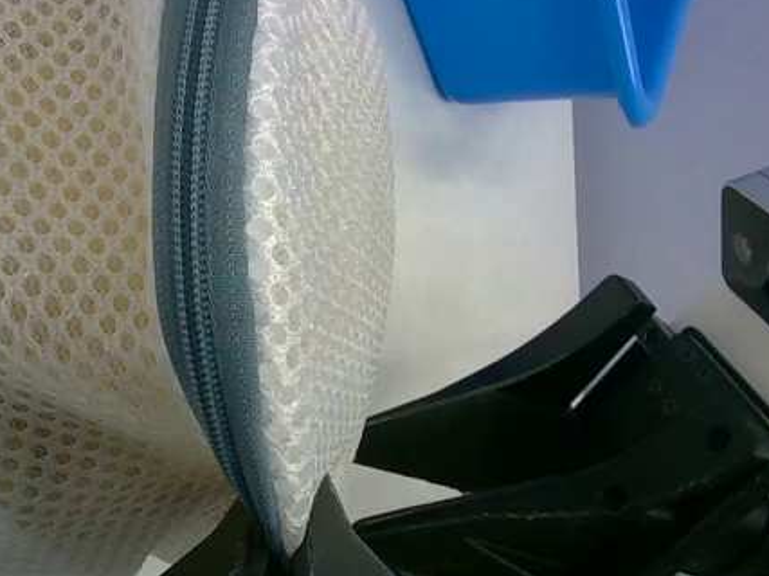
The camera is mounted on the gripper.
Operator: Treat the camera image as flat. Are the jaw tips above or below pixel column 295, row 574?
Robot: above
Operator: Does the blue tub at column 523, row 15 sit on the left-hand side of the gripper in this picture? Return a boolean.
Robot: false
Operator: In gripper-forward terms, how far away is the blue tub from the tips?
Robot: 31.4 centimeters
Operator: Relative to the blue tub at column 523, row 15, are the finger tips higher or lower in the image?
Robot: lower
